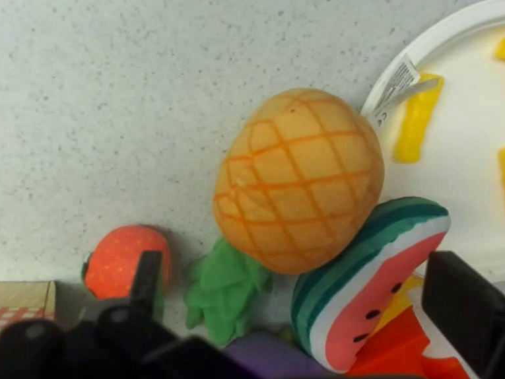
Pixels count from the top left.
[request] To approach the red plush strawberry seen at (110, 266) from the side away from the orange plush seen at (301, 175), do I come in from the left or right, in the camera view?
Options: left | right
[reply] left
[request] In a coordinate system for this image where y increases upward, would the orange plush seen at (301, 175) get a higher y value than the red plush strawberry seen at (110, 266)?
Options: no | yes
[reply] yes
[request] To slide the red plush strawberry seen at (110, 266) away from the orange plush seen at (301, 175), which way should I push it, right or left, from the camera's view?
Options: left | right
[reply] left
